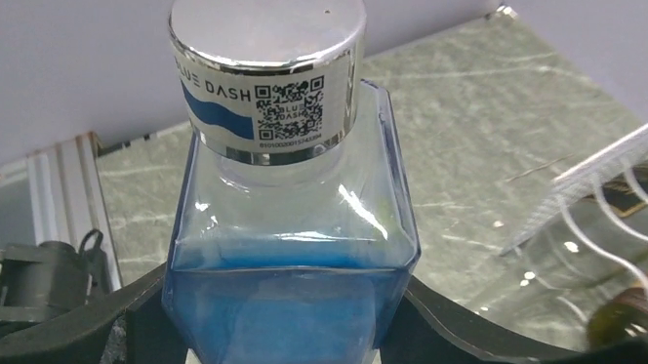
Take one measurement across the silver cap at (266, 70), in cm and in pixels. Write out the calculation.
Actual span ≈ 3.2 cm
Opposite edges: (179, 70), (356, 70)
Apparent span = 356 − 179 = 177 px
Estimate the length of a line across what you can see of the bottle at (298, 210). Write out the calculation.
Actual span ≈ 5.3 cm
Opposite edges: (177, 207), (411, 213)
Apparent span = √((411 − 177)² + (213 − 207)²) = 234 px
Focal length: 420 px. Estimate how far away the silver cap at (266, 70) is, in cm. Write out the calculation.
Distance from the camera = focal length × actual span ÷ apparent span = 420 × 3.2 ÷ 177 = 7.6 cm
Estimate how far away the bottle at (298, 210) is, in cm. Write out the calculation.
Distance from the camera = focal length × actual span ÷ apparent span = 420 × 5.3 ÷ 234 = 9.5 cm
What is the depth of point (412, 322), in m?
0.09
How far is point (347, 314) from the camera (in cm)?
9.9
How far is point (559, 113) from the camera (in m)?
0.59
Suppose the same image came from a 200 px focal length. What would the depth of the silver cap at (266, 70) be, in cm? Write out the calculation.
Distance from the camera = focal length × actual span ÷ apparent span = 200 × 3.2 ÷ 177 = 3.6 cm
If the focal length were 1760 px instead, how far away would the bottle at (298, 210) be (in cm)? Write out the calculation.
Distance from the camera = focal length × actual span ÷ apparent span = 1760 × 5.3 ÷ 234 = 39.9 cm
